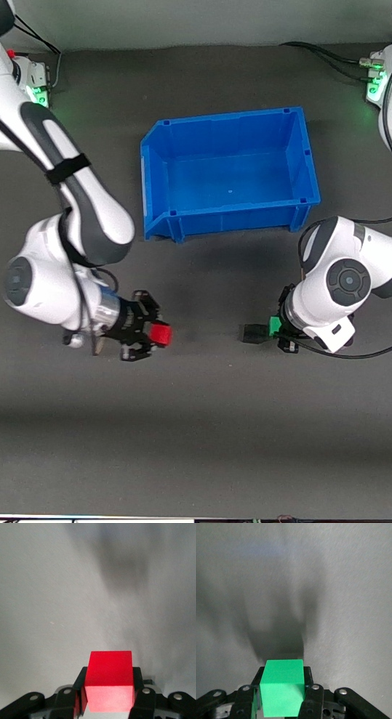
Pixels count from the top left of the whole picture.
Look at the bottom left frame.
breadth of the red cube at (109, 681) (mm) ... 35
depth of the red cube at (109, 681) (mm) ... 129
